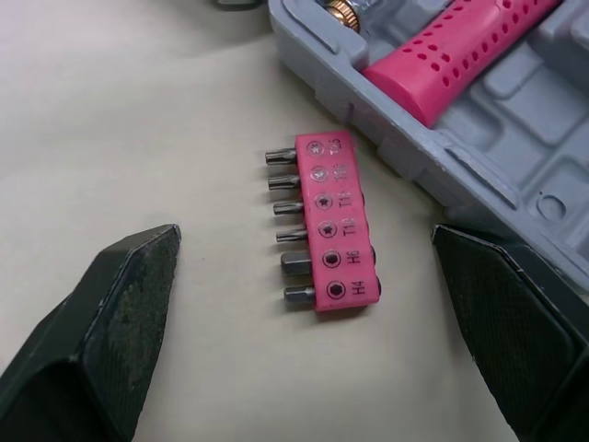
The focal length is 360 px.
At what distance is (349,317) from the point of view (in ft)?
0.32

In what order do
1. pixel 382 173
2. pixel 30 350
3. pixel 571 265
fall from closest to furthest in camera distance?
pixel 30 350, pixel 571 265, pixel 382 173

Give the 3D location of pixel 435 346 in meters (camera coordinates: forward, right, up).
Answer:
(0.095, 0.037, -0.033)

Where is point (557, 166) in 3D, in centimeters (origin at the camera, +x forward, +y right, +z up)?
(10.5, 7.8, 1.6)

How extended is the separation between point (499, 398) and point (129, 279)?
76 mm

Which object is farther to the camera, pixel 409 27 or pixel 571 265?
pixel 409 27

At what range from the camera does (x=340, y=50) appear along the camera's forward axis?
3.62 inches

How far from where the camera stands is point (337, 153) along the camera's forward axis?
0.323 feet

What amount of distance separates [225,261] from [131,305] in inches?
1.56

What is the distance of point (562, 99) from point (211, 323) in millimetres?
124

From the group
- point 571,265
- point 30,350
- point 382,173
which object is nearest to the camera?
point 30,350

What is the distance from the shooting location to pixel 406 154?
95 millimetres

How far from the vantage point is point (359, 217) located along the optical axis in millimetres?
93

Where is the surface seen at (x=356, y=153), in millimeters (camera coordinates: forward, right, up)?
(111, 19, 21)

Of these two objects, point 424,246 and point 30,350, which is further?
point 424,246

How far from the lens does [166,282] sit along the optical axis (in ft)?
0.28

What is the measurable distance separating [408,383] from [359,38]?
90 mm

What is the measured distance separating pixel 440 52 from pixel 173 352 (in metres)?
0.11

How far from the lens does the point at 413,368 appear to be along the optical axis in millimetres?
94

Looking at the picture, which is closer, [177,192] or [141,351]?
[141,351]

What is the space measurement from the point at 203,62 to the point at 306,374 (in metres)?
0.10

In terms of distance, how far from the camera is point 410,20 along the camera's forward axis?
0.11m

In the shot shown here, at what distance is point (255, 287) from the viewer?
0.10 m
